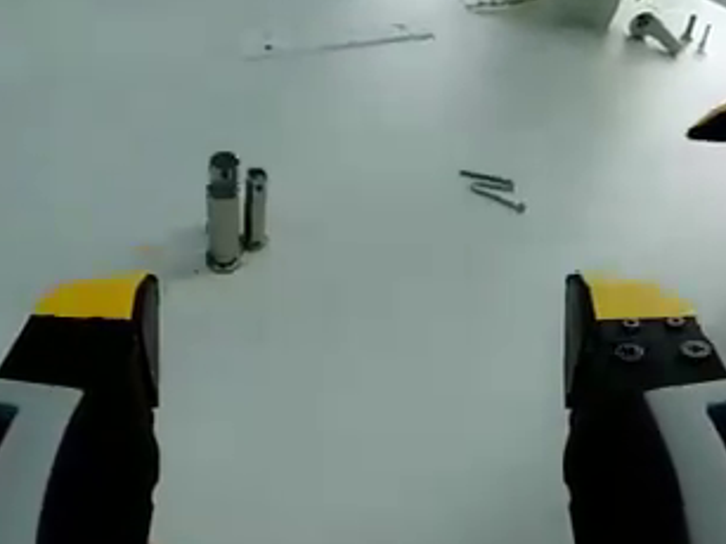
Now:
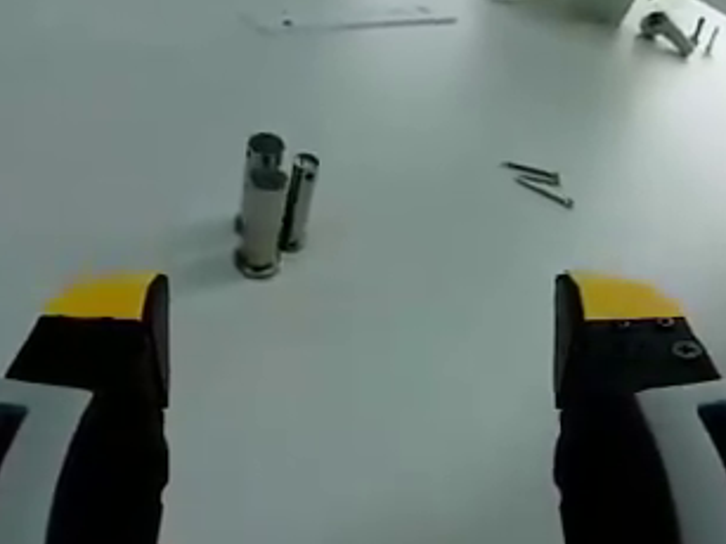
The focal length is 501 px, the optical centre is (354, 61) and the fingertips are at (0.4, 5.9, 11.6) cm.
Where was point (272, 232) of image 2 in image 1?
[233, 234]
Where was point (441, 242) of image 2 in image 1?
[397, 245]
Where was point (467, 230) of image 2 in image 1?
[422, 235]
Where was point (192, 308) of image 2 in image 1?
[174, 303]
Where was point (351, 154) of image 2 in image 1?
[319, 168]
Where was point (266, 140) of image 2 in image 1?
[224, 158]
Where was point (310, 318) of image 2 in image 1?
[276, 310]
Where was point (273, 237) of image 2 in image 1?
[234, 238]
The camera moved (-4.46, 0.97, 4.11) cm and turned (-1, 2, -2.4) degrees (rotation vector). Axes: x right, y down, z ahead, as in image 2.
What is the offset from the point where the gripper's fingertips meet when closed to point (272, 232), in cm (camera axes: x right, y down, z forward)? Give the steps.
Match in image 1: (233, 234)
Lens distortion: too large to triangulate
Estimated depth ≈ 24.5 cm
Right of the camera ≈ -4.2 cm
Down from the camera ≈ 8.8 cm
From the fingertips = (right, down, depth) − fingertips = (-4.2, 8.8, 24.5) − (0.4, 5.9, 11.6) = (-4.6, 2.9, 12.9) cm
Between the fingers? no
